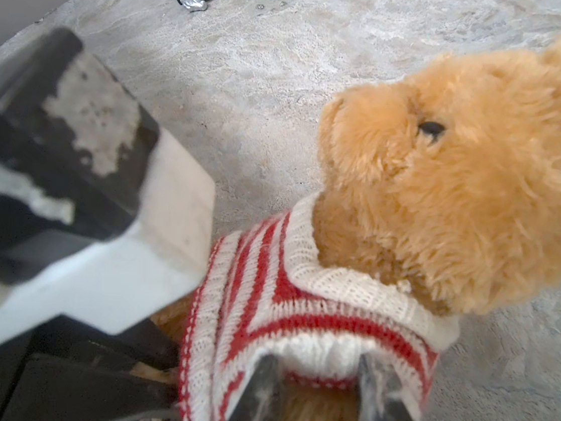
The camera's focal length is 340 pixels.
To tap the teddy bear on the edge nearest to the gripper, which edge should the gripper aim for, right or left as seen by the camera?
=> Left.
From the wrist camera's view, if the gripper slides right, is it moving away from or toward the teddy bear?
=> Toward.
